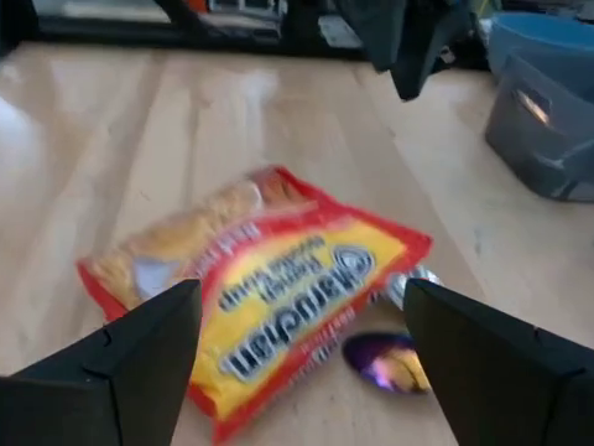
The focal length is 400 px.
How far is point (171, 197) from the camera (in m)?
0.294
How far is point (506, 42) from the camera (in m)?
0.470
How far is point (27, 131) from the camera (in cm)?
34.8
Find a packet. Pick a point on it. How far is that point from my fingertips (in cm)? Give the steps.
Where the fingertips would meet: at (301, 292), depth ≈ 10.9 cm
Packet: at (292, 255), depth ≈ 20.1 cm
Ahead = object depth − fingertip depth = 20.1 − 10.9 = 9.2 cm
Right of the fingertips ≈ 0.4 cm
Down from the fingertips ≈ -0.3 cm
Distance = √(ahead² + right² + down²) = √(9.2² + 0.4² + (-0.3)²) = 9.2 cm
